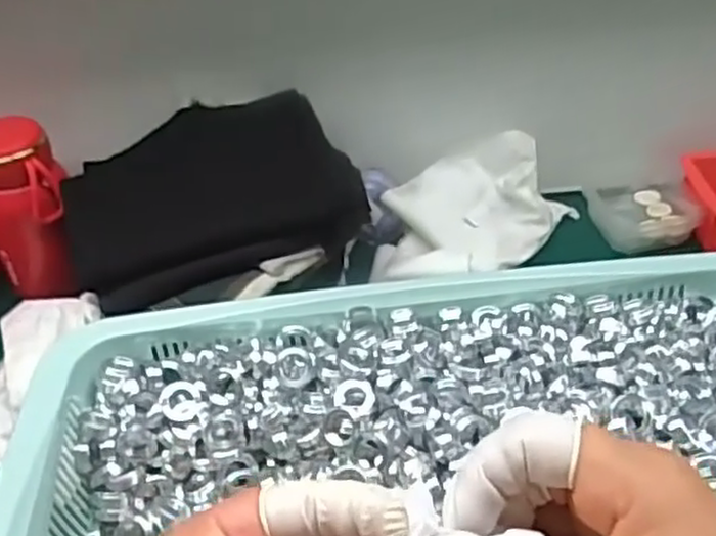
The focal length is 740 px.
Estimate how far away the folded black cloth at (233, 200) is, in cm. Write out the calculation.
Edge pixels: (70, 257), (359, 170)
Physical size ~ 22.5 cm
Size in pixels = sqrt((359 - 70)**2 + (257 - 170)**2) = 302 px
Depth = focal length * physical size / size in pixels = 740 * 22.5 / 302 = 55.1 cm
